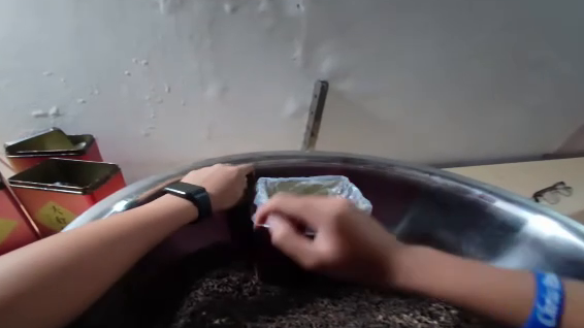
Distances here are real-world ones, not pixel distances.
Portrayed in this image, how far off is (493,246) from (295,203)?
0.35 meters

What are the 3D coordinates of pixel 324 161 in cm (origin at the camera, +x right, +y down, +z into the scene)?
(5.0, -0.5, 54.3)

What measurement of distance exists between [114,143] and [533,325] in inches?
28.03

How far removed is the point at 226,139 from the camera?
2.335 feet

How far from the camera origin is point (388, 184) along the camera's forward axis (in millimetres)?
550

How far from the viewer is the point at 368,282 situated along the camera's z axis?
229 mm

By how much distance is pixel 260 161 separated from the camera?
53.5cm

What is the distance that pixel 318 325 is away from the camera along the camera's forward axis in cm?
30.3

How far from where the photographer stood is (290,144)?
2.512 ft

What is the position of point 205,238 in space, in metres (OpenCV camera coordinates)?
(-0.147, 0.169, 0.523)

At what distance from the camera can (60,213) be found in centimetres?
43.2

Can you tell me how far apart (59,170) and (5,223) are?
131 mm

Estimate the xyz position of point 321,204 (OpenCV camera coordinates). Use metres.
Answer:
(0.021, 0.040, 0.243)

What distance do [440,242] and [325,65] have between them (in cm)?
48.2

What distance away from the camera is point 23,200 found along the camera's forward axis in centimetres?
42.6

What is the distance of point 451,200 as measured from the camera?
1.593 ft
